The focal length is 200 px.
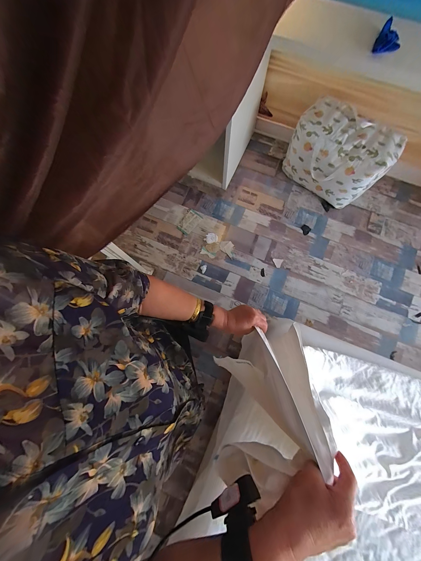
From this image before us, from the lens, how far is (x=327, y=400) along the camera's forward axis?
63.7 centimetres

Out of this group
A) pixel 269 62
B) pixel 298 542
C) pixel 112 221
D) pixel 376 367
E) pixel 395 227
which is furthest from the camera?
pixel 395 227

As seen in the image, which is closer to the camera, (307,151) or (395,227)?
(307,151)

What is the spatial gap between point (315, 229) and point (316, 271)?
0.345m

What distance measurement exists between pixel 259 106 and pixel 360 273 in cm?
151.9

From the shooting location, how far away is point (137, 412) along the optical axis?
0.693 ft

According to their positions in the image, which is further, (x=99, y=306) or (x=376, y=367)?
(x=376, y=367)

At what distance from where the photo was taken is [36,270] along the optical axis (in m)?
0.193

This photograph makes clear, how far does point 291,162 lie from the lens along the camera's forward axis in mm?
1572

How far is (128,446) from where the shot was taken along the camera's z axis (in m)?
0.194

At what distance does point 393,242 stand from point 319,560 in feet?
6.115

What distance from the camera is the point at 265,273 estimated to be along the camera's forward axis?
1511 mm

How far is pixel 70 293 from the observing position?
0.663 ft

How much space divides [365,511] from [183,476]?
93.3 cm

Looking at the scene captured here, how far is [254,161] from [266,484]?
1.867 meters

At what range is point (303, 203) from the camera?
64.79 inches

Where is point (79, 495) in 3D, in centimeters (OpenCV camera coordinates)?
(-10.5, 17.2, 16.1)

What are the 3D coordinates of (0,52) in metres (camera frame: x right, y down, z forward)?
(-0.287, -0.312, 0.273)

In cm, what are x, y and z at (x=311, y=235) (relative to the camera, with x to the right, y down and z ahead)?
(79.8, -35.5, 157.7)

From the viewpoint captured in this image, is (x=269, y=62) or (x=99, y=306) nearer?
(x=99, y=306)

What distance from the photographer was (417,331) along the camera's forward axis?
1.417 m

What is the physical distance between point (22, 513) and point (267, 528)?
0.271m

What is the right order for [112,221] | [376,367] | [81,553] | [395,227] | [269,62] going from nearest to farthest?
1. [81,553]
2. [112,221]
3. [376,367]
4. [269,62]
5. [395,227]
